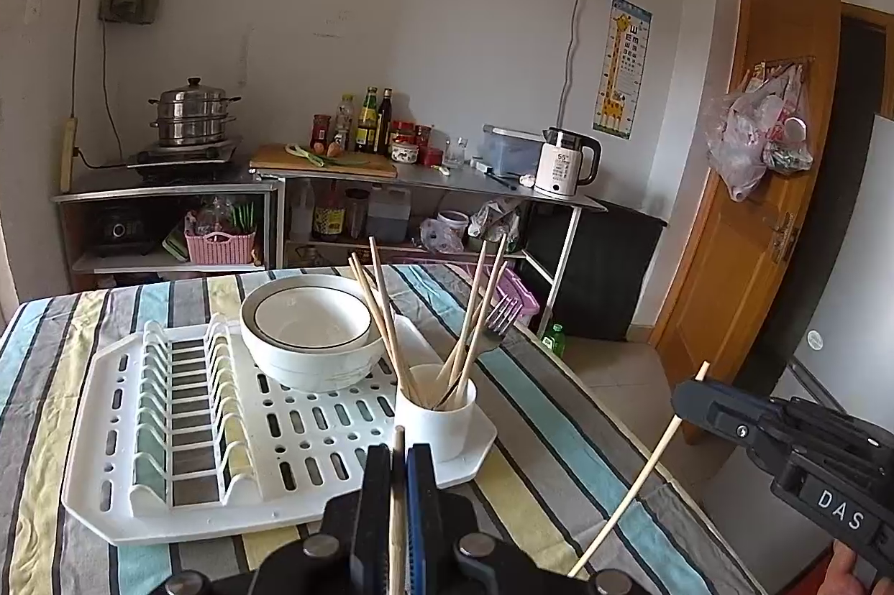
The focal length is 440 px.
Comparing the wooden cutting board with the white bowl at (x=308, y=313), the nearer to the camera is the white bowl.
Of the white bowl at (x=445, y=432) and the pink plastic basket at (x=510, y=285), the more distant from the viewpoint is the pink plastic basket.
